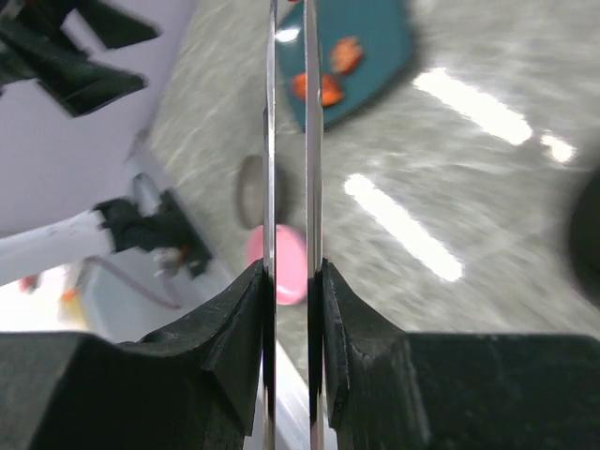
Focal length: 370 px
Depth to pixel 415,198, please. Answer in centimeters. approximately 40.0 centimeters
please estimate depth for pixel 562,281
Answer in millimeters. approximately 311 millimeters
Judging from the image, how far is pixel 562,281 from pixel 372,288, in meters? approximately 0.188 meters
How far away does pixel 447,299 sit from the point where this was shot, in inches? approximately 14.8 inches
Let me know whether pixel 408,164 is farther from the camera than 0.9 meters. nope
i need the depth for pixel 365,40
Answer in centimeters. approximately 43.1 centimeters
